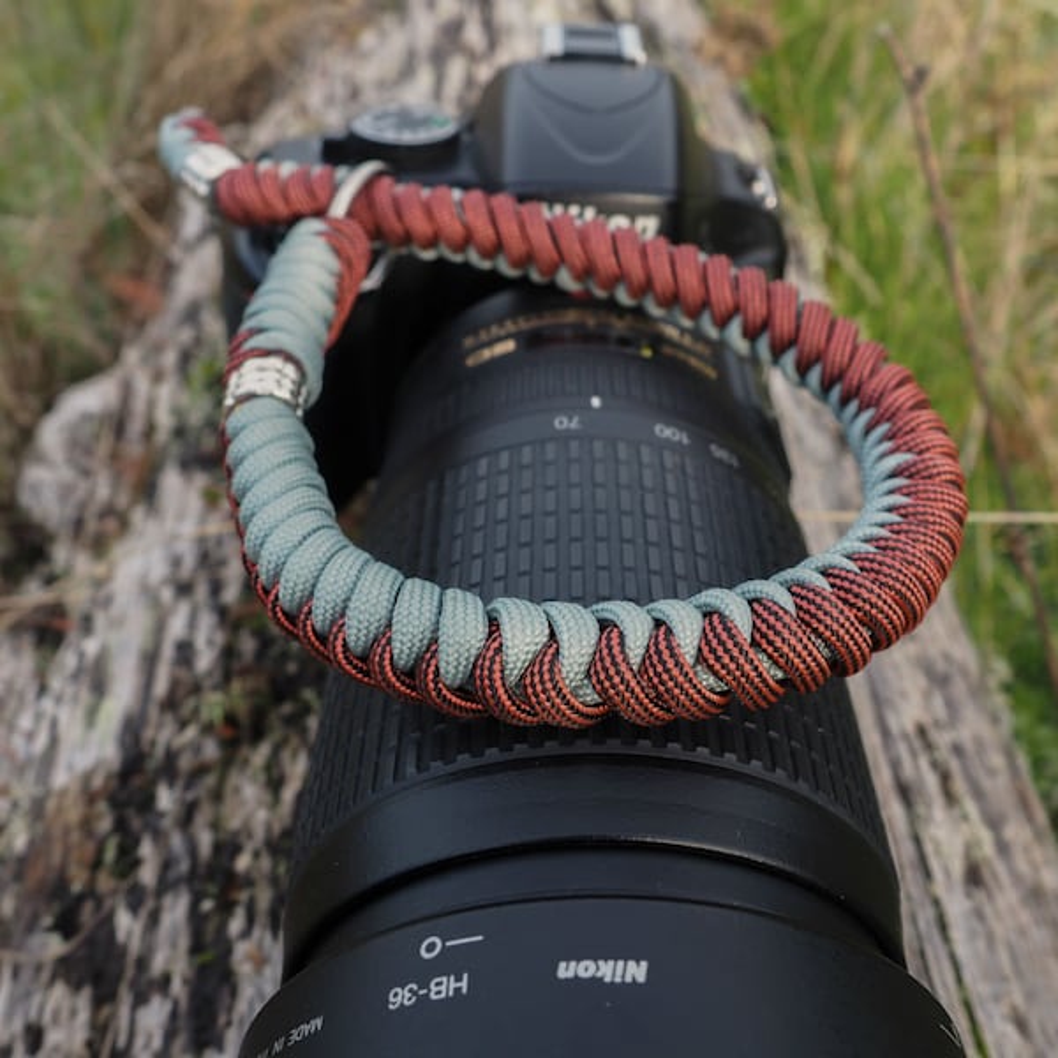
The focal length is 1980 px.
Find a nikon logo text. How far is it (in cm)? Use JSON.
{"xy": [603, 970], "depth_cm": 26.5}
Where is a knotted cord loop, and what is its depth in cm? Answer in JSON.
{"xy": [563, 633], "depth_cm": 29.0}
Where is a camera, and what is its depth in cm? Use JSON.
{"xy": [577, 512], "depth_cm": 32.7}
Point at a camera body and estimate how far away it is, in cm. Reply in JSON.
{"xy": [519, 152], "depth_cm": 39.3}
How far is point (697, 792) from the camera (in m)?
0.292
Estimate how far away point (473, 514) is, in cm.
33.5
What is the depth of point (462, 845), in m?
0.287
